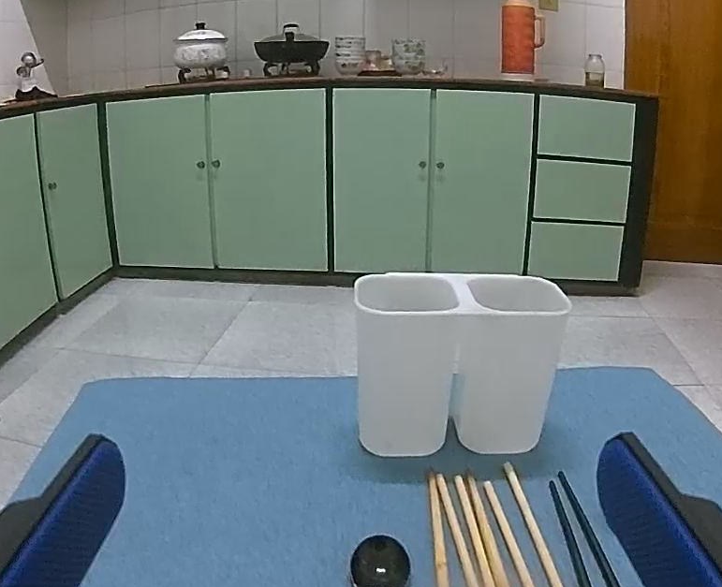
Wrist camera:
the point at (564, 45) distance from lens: 2240 mm.
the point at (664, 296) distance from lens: 2093 mm.
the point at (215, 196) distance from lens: 2132 mm.
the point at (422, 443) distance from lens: 412 mm.
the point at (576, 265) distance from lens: 2046 mm.
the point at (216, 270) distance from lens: 2244 mm.
